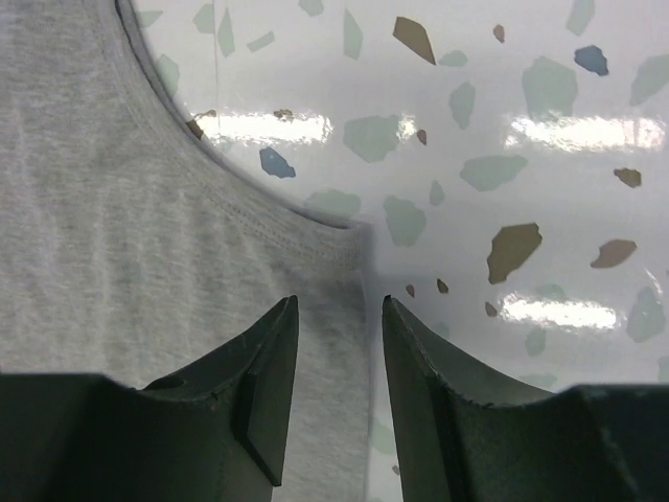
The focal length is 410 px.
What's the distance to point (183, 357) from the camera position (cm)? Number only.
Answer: 19.5
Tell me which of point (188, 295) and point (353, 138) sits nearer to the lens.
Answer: point (353, 138)
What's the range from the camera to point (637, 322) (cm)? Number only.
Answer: 14.1
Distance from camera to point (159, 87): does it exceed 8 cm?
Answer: Yes
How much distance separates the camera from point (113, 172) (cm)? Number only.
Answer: 17.5
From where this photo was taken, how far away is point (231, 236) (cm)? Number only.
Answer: 17.0
